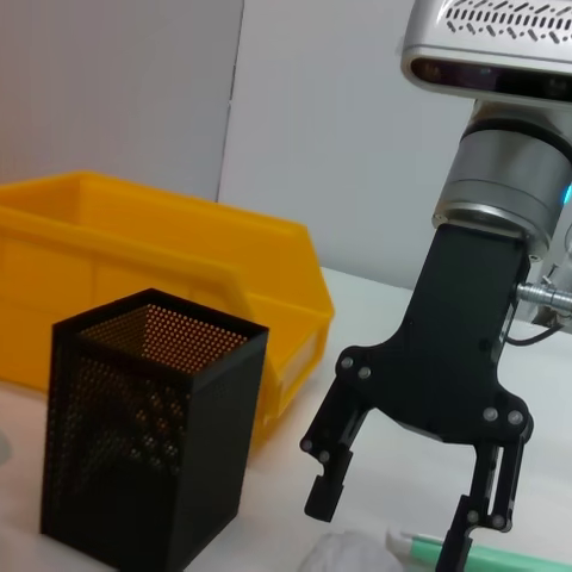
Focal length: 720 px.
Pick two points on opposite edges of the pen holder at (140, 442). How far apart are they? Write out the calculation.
Actual size ≈ 10.0 cm
Edge pixels: (47, 414), (248, 450)
Size in the image = sqrt((248 - 47)^2 + (450 - 414)^2) = 204 px
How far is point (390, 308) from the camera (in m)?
0.773
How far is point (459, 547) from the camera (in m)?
0.278
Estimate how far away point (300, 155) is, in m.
0.874
